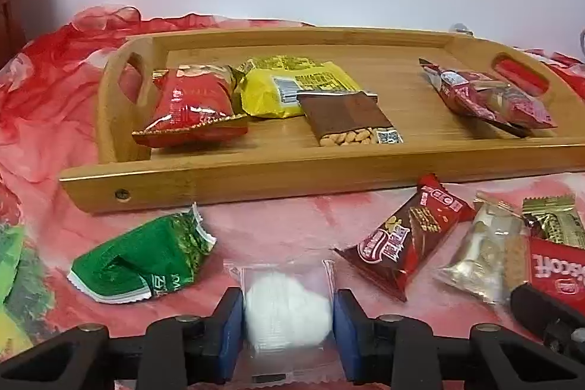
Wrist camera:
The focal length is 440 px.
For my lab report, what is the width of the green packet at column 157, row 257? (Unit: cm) Approximately 3.0 cm
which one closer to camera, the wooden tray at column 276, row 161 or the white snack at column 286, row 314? The white snack
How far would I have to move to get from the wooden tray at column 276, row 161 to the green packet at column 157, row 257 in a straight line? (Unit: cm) Approximately 7.7 cm
